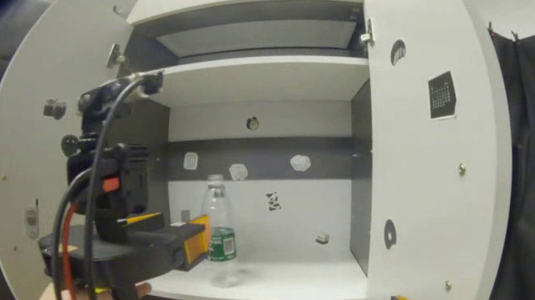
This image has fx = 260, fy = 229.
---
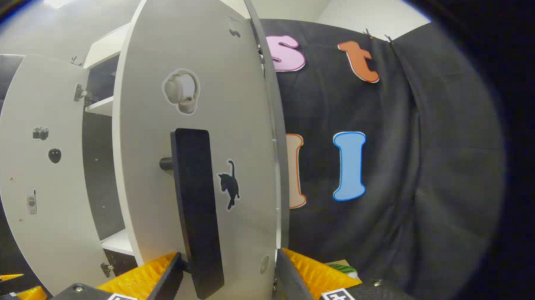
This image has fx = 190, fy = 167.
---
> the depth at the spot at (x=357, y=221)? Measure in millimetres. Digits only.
731
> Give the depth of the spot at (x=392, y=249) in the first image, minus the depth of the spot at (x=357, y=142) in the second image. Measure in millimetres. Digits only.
-443
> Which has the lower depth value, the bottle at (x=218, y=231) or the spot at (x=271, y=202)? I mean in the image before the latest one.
bottle at (x=218, y=231)
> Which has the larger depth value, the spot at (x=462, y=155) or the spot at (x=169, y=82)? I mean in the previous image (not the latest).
spot at (x=169, y=82)
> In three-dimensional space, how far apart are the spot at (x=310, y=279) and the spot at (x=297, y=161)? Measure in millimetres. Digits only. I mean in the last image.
650
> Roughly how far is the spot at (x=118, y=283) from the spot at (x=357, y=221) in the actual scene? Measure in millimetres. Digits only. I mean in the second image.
883
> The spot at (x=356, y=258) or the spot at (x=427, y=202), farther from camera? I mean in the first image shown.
spot at (x=356, y=258)
